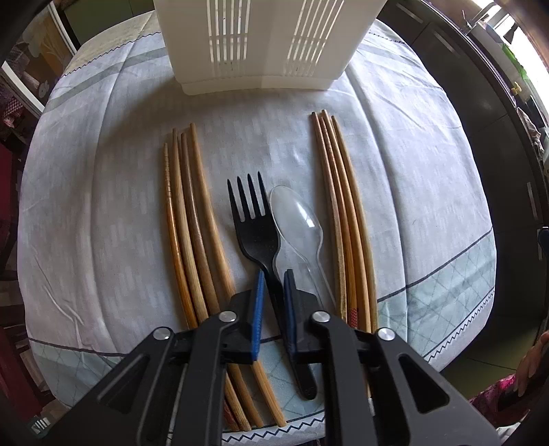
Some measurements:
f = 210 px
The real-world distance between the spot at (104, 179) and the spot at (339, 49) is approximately 0.202 meters.
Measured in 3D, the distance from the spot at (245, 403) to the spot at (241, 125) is 0.206 meters.
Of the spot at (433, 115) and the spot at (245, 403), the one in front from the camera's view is the spot at (245, 403).
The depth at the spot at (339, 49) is 0.108 meters.
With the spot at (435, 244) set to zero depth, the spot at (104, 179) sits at -0.031 meters.
